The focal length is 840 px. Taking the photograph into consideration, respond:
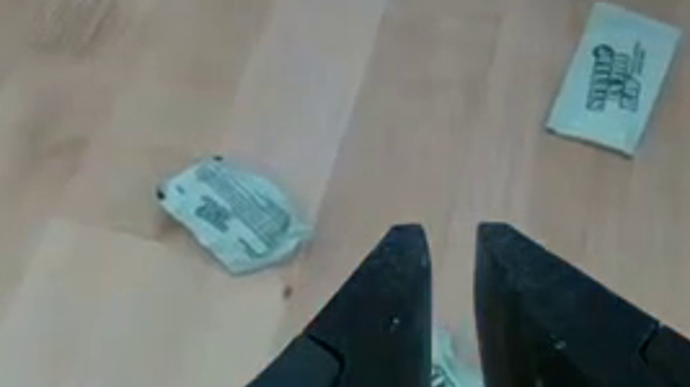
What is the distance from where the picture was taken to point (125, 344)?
0.932 feet

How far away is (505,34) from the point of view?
328 mm

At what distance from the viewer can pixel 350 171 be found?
1.004ft

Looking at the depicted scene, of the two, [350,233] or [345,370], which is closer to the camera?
[345,370]

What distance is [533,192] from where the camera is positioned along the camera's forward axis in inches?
11.73

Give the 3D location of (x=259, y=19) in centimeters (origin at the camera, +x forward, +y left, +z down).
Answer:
(33.8, 3.5, -7.2)

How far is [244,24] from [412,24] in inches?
2.69

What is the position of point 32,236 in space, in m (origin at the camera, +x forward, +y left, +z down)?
(0.303, 0.111, 0.015)

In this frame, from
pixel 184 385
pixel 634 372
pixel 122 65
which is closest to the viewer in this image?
pixel 634 372

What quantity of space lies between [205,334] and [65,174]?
8.3 centimetres

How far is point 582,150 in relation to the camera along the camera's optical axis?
30.4 cm

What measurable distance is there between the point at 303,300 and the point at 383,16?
0.399 feet

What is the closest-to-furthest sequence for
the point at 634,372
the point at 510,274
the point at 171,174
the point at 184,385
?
1. the point at 634,372
2. the point at 510,274
3. the point at 184,385
4. the point at 171,174

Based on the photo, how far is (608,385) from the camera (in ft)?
0.217

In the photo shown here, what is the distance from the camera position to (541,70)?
320 millimetres

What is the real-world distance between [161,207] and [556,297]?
0.238 metres

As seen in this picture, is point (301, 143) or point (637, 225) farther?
point (301, 143)

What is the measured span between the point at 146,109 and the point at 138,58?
0.025 meters

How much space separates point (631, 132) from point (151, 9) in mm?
198

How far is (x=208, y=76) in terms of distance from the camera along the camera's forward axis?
32.8cm

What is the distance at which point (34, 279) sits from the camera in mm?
296

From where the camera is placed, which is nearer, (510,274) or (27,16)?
(510,274)

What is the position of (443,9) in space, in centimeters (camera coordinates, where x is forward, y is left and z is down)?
(33.5, -4.0, -7.5)
